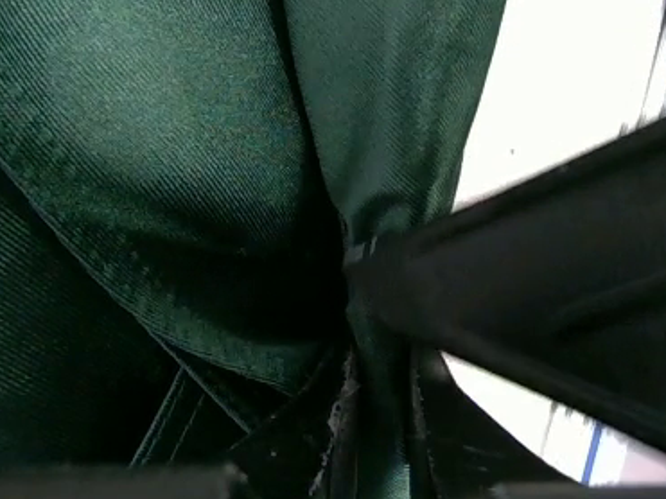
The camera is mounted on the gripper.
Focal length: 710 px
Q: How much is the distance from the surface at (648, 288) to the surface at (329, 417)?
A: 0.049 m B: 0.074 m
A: A
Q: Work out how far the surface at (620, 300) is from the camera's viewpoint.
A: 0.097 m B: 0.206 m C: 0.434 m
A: A
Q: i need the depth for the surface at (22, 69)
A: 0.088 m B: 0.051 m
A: A
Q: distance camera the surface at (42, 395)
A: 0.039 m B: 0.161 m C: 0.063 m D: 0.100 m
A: D
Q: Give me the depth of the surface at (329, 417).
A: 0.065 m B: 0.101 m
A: B
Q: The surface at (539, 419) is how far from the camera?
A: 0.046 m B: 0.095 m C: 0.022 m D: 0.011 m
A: B
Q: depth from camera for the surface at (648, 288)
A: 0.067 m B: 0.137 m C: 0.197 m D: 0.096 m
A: D
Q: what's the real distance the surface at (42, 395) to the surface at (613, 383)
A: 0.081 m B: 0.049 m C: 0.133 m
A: A
